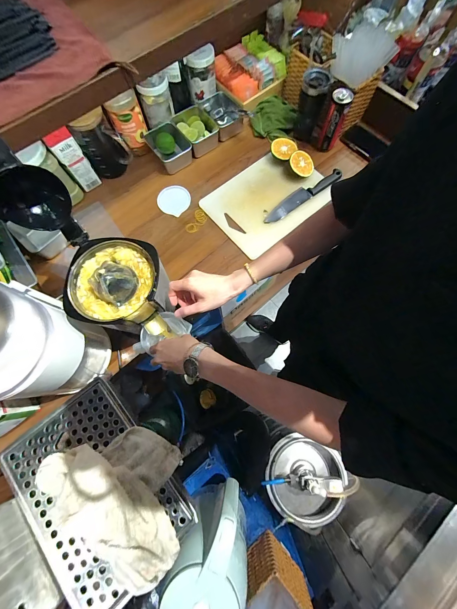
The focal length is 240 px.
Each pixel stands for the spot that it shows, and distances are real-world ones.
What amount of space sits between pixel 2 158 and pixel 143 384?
1.111 metres

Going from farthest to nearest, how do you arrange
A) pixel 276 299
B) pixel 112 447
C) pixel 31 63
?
pixel 276 299 > pixel 31 63 > pixel 112 447

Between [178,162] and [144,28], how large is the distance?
0.297 m

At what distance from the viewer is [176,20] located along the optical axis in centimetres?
43.9

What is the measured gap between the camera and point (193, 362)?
374 millimetres

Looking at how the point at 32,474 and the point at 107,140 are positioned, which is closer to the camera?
the point at 32,474

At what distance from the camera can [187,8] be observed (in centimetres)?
44.7

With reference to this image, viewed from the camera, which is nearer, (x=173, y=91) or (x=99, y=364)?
(x=99, y=364)

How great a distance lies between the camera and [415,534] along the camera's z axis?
54.3 centimetres

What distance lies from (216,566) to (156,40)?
900 mm

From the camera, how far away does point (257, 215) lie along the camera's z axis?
704mm

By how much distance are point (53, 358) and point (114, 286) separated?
0.188m

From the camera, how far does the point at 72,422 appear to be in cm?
33.7

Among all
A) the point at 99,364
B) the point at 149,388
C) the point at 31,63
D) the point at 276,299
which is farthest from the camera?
the point at 276,299

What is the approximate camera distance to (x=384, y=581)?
50.7cm

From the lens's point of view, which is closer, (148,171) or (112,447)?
(112,447)

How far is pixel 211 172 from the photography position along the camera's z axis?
2.490 feet

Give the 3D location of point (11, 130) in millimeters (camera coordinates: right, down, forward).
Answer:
(-341, -273, 377)

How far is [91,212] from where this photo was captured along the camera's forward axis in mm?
719

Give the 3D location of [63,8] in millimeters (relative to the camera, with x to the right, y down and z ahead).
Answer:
(-305, -546, 443)

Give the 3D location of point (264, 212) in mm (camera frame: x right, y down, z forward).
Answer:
(104, -270, 703)

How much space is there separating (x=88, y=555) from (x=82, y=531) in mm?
52

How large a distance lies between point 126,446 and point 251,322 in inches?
45.37
